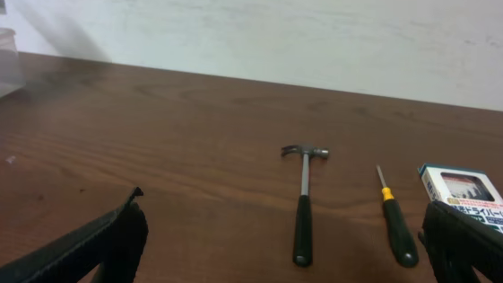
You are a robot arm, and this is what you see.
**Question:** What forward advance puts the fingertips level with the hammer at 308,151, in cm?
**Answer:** Looks like 28.3 centimetres.

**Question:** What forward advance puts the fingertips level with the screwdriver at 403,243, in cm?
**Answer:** Looks like 13.5 centimetres.

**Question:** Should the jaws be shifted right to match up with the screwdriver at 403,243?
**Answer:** yes

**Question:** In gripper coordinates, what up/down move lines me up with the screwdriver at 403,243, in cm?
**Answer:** Move 15.5 centimetres down.

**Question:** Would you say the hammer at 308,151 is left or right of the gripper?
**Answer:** Looks like right.

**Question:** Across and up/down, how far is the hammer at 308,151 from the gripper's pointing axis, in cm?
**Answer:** Shift 3.6 centimetres right and 13.9 centimetres down.

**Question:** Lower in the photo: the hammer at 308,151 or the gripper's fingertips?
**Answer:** The gripper's fingertips are lower in the photo.

